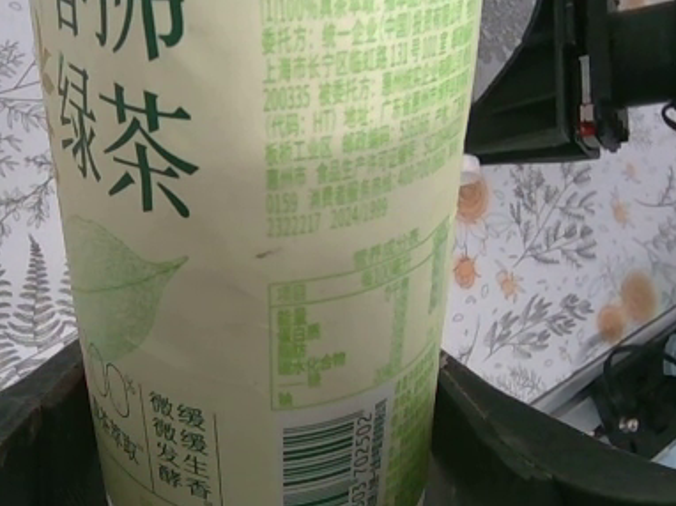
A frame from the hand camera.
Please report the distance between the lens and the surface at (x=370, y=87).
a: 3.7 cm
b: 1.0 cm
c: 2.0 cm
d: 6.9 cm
d: 6.9 cm
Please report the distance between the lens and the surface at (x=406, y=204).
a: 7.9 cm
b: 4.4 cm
a: 7.9 cm
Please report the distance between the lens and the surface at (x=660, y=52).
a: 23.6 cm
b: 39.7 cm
b: 39.7 cm
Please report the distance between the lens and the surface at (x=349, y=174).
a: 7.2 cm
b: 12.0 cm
a: 7.2 cm
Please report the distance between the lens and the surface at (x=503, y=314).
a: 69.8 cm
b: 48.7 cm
b: 48.7 cm
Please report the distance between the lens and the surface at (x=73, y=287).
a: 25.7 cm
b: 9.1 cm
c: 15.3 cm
b: 9.1 cm
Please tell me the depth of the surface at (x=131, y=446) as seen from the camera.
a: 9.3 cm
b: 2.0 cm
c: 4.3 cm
a: 9.3 cm
